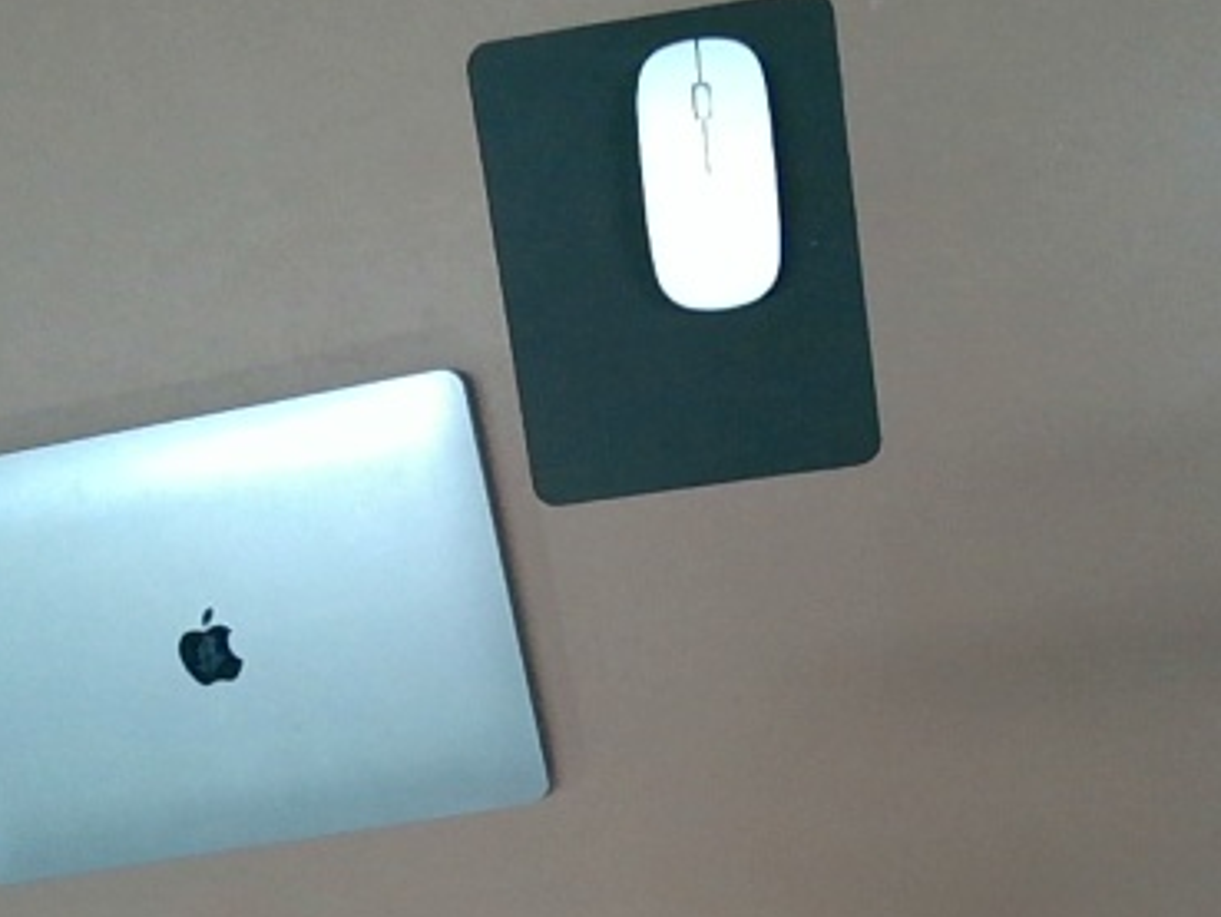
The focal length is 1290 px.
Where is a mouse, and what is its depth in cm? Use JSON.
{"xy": [706, 124], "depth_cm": 55.3}
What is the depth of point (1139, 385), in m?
0.587
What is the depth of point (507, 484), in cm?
60.9
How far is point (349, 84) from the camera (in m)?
0.573
